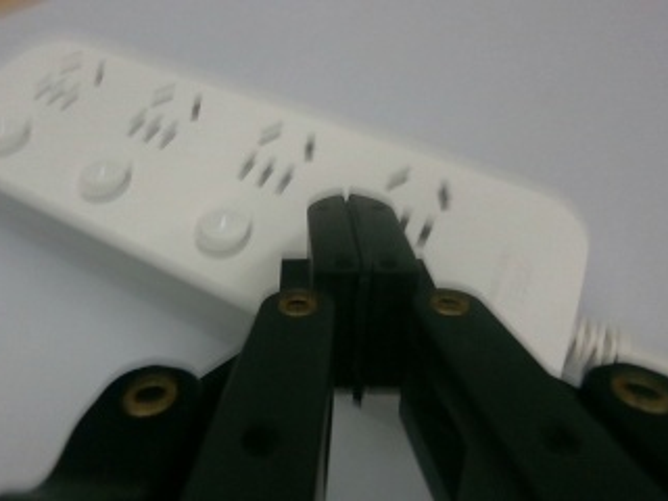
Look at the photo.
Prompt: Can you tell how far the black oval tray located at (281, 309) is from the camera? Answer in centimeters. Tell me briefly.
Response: I can't answer that: there isn't a black oval tray in the photo.

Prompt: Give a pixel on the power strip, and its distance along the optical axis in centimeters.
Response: (228, 178), 13 cm

